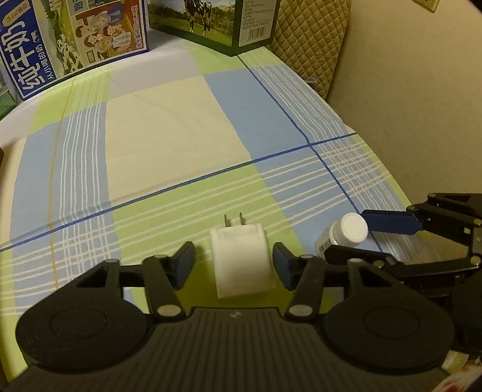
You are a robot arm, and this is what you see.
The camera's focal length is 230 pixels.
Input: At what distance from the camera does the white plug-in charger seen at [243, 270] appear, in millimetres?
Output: 132 mm
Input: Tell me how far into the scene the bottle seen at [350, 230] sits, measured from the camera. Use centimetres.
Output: 14.7 cm
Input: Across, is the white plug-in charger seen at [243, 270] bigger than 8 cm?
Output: no
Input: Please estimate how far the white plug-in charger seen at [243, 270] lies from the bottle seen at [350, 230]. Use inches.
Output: 3.2 in
